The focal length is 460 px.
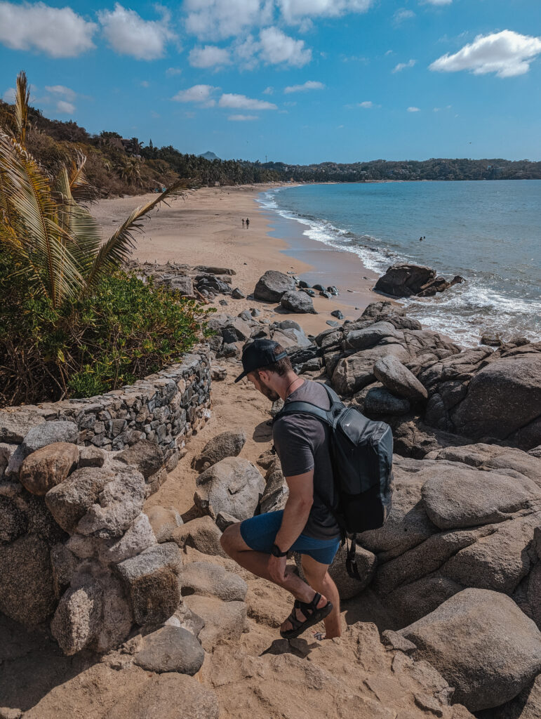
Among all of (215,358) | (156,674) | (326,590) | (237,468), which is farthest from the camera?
(215,358)

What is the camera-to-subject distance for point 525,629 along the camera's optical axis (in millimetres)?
3227

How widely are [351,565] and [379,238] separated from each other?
114ft

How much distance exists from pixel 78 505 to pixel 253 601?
180 centimetres

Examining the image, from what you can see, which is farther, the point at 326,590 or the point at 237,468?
the point at 237,468

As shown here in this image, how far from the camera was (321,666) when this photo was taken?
119 inches

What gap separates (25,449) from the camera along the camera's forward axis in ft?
10.7

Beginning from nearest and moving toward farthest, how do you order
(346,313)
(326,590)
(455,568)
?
1. (326,590)
2. (455,568)
3. (346,313)

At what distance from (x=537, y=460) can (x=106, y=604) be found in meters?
4.84

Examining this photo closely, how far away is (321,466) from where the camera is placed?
2643mm

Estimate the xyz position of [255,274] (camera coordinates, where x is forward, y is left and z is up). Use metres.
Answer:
(20.19, 0.64, 3.69)

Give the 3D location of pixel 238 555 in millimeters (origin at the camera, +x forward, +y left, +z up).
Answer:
(3148, 220, -1336)

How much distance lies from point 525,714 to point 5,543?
3.54m

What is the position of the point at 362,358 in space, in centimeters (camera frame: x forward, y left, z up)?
(931, -185, 2)

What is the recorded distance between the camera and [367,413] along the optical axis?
7.88 metres

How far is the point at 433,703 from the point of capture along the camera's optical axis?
2.77 m

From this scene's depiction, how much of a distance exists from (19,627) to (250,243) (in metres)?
26.6

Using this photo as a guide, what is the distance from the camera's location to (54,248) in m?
5.52

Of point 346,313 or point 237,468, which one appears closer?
point 237,468

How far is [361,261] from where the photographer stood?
2556 cm

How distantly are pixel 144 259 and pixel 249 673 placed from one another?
19.5m

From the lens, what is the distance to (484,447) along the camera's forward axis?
604cm
